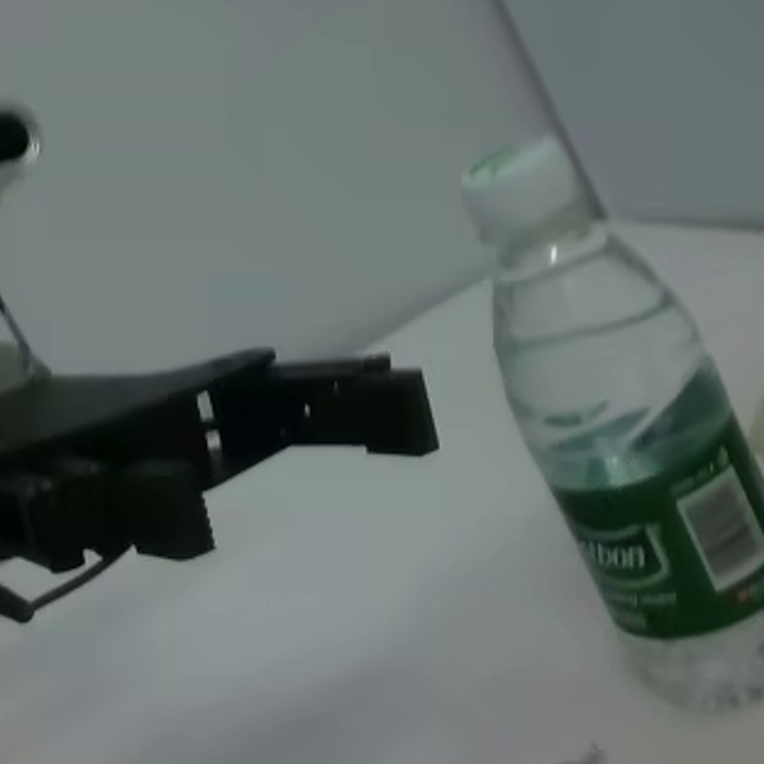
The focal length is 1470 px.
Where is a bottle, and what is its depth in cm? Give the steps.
Location: (628, 464)
Edge pixels: (500, 154), (761, 697)
Span in pixels = √((761 - 500)² + (697 - 154)²) = 602 px
Physical span ≈ 17.8 cm
Distance from the camera = focal length · physical span / span in pixels = 1470 · 17.8 / 602 = 43.5 cm
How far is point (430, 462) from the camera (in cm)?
70.5
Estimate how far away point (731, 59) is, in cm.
74.1
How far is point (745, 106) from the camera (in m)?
0.747
